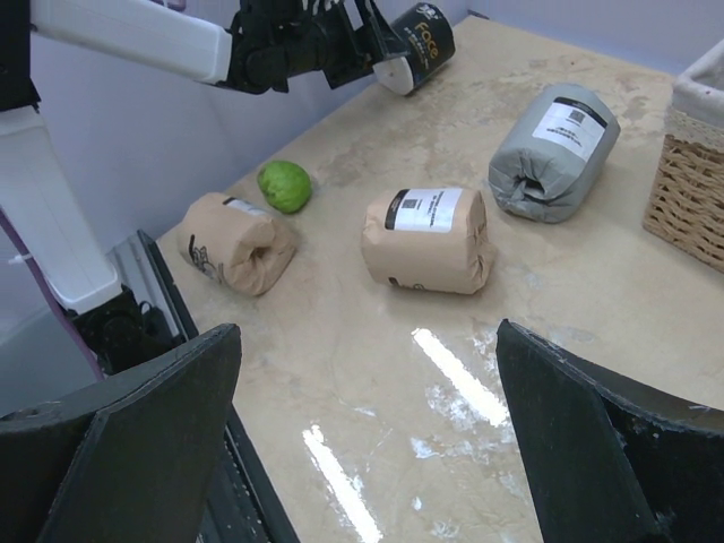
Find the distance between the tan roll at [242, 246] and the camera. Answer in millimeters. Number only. 528
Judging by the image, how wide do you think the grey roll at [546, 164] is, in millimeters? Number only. 102
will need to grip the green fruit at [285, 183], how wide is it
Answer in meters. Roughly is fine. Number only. 0.07
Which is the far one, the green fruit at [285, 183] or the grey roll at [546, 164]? green fruit
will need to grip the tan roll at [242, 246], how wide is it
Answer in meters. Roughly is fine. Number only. 0.14
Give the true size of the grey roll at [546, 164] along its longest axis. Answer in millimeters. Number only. 148
